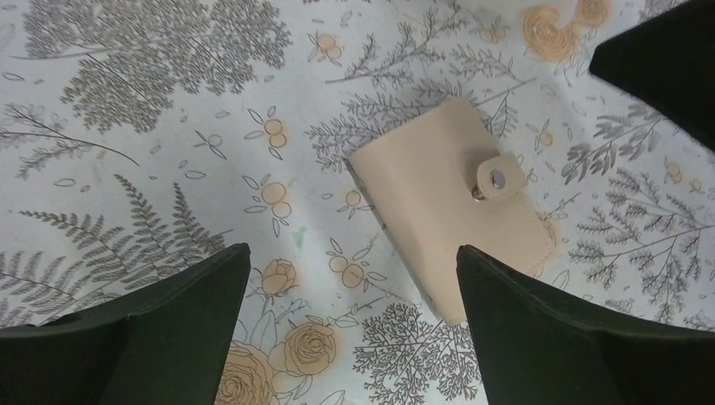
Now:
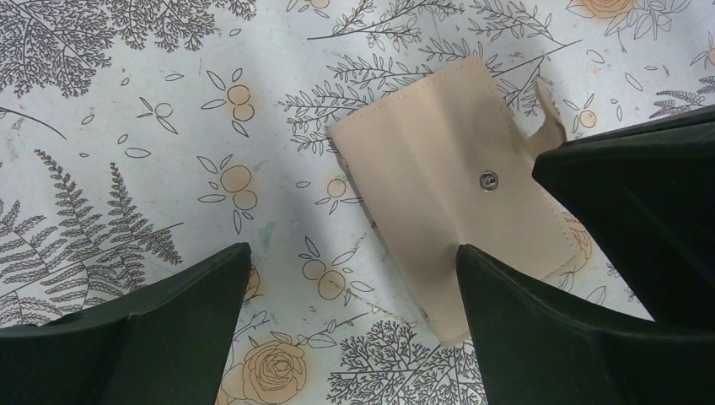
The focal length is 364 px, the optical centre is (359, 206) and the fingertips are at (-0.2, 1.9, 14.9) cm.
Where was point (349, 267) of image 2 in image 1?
[366, 261]
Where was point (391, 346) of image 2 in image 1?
[402, 324]
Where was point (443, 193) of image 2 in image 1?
[443, 203]
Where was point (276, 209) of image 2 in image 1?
[307, 216]
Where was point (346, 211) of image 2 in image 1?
[362, 216]
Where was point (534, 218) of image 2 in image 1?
[518, 221]
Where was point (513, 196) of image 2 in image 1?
[500, 204]
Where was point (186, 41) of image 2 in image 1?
[231, 86]
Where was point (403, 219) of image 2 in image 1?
[410, 223]
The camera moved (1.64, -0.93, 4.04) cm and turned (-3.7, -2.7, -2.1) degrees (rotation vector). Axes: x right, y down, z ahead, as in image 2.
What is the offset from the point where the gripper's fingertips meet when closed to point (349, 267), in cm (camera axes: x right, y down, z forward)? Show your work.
Match in image 1: (366, 261)
Lens distortion: small
Without the rotation = (366, 261) rotated by (3.7, 2.7, 2.1) degrees = (381, 238)
Disparity in x = 381 - 349 = 32 px
Pixels from centre = 381 - 359 = 22 px
Depth = (focal length * move right - pixels from centre * move ahead) / disparity = (364 * 1.64 - 22 * 4.04) / 32 = (596.96 - 88.88) / 32 = 508.08 / 32 = 15.9 cm
Right of the camera = (x - centre x) * depth / focal length = (349 - 359) * 15.9 / 364 = -0.4 cm
Down from the camera = (y - centre y) * depth / focal length = (267 - 206) * 15.9 / 364 = 2.7 cm
From the fingertips = (right, down, depth) - fingertips = (-0.4, 2.7, 15.9) - (-0.2, 1.9, 14.9) = (-0.2, 0.8, 1.0) cm
Would the fingertips close on that exact spot? maybe
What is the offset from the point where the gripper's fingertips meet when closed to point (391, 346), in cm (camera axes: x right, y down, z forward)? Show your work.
Match in image 1: (402, 324)
Lens distortion: small
Without the rotation = (402, 324) rotated by (3.7, 2.7, 2.1) degrees = (415, 301)
Disparity in y = 301 - 346 = -45 px
Pixels from centre = 301 - 206 = 95 px
Depth = (focal length * move down - pixels from centre * move ahead) / disparity = (364 * (-0.93) - 95 * 4.04) / (-45) = (-338.52 - 383.8) / (-45) = -722.32 / (-45) = 16.1 cm
Right of the camera = (x - centre x) * depth / focal length = (391 - 359) * 16.1 / 364 = 1.4 cm
Down from the camera = (y - centre y) * depth / focal length = (346 - 206) * 16.1 / 364 = 6.2 cm
From the fingertips = (right, down, depth) - fingertips = (1.4, 6.2, 16.1) - (-0.2, 1.9, 14.9) = (1.6, 4.3, 1.2) cm
Would the fingertips close on that exact spot? no
